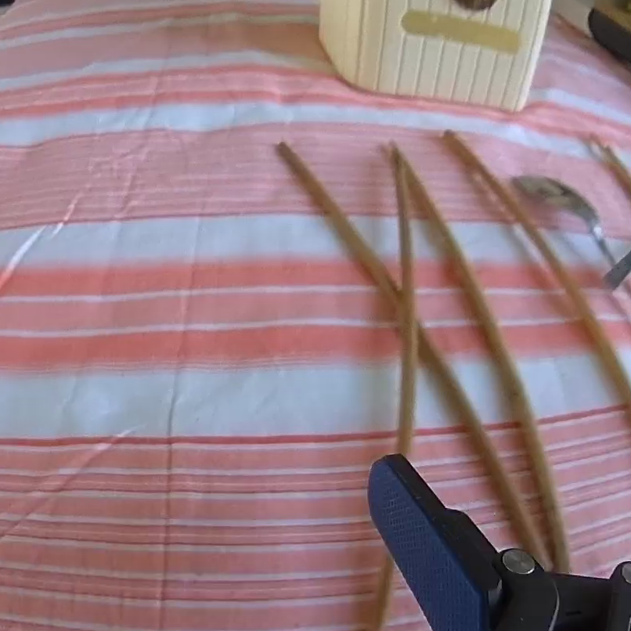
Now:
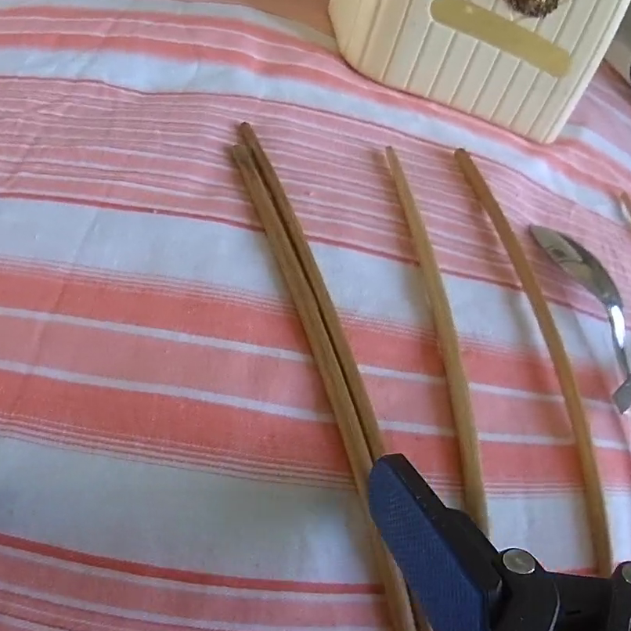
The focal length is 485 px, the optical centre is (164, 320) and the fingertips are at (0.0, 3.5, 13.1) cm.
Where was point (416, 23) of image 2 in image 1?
[392, 39]
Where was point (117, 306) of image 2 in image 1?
[234, 277]
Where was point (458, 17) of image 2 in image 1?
[424, 26]
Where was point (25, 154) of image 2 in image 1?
[129, 189]
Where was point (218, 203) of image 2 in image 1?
[283, 200]
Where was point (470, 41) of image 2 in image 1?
[437, 43]
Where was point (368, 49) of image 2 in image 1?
[360, 68]
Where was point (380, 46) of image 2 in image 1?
[369, 63]
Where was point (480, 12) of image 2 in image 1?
[440, 18]
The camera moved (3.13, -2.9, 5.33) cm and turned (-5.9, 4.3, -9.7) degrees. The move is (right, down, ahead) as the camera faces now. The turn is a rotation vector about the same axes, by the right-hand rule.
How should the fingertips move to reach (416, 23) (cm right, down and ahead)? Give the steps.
Match in image 1: (392, 39)
Lens distortion: too large to triangulate
Estimated depth ≈ 18.9 cm
Right of the camera ≈ 12.9 cm
Down from the camera ≈ -15.2 cm
From the fingertips = (right, down, depth) - fingertips = (12.9, -15.2, 18.9) - (0.0, 3.5, 13.1) = (12.9, -18.7, 5.8) cm
Between the fingers? no
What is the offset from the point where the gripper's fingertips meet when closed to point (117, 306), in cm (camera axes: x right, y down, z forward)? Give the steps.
Match in image 1: (234, 277)
Lens distortion: small
Without the rotation = (234, 277) rotated by (5.9, -4.3, 9.7) degrees = (208, 236)
Disparity in x = 208 - 117 = 91 px
Pixels from centre = 208 - 164 = 44 px
Depth = (focal length · move right - pixels from centre · move ahead) / disparity = (485 · 3.13 - 44 · 5.33) / 91 = (1518.05 - 234.52) / 91 = 1283.53 / 91 = 14.1 cm
Right of the camera = (x - centre x) · depth / focal length = (117 - 164) · 14.1 / 485 = -1.4 cm
Down from the camera = (y - centre y) · depth / focal length = (306 - 320) · 14.1 / 485 = -0.4 cm
From the fingertips = (right, down, depth) - fingertips = (-1.4, -0.4, 14.1) - (0.0, 3.5, 13.1) = (-1.4, -3.9, 1.0) cm
Between the fingers? no
